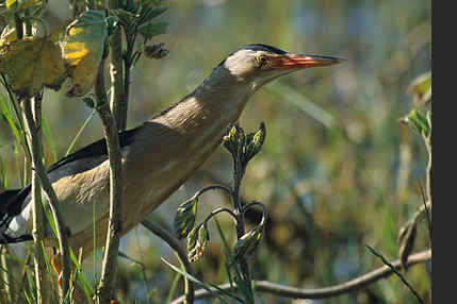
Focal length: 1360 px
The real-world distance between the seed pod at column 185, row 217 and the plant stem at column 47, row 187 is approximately 11.3 cm.
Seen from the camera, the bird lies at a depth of 124.2 cm.
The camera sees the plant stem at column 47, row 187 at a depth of 107.9 cm.
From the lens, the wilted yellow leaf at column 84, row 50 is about 99.3 cm away.
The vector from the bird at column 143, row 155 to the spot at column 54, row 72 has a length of 25.6 cm.
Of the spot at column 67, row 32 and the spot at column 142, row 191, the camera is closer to the spot at column 67, row 32.
